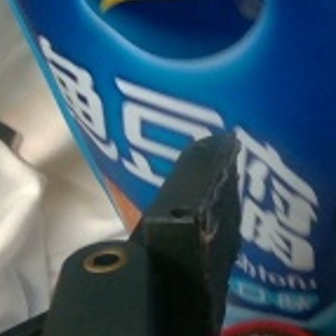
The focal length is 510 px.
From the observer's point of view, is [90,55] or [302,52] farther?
[90,55]

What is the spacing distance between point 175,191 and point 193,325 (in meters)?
0.021

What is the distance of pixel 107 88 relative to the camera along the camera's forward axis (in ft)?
0.549

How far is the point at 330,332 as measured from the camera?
6.97 inches

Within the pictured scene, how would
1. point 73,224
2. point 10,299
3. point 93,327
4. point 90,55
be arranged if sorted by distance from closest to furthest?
point 93,327
point 90,55
point 10,299
point 73,224

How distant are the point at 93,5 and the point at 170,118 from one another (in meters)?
0.039

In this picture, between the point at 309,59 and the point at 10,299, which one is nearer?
the point at 309,59

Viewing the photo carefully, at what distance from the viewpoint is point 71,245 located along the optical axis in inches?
12.22

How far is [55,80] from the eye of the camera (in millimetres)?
194

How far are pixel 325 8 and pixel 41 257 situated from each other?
0.240 meters

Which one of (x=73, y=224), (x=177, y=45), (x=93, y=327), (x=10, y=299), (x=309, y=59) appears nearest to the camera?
(x=93, y=327)

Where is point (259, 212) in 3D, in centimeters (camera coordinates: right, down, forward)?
(2.6, 1.3, 14.3)

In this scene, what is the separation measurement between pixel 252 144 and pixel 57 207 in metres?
0.199

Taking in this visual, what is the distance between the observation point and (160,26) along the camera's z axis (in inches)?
5.53

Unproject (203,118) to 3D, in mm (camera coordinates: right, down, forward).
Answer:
(11, -14, 148)

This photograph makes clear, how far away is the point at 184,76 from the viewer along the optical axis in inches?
5.67

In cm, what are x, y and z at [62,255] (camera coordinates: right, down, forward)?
(-5.7, 4.9, 31.0)

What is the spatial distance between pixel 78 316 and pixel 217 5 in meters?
0.086

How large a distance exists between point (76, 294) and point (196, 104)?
0.089 meters

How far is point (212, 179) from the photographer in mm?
86

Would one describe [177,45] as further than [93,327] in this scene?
Yes

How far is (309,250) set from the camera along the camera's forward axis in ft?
0.440

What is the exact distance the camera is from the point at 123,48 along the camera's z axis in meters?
0.153
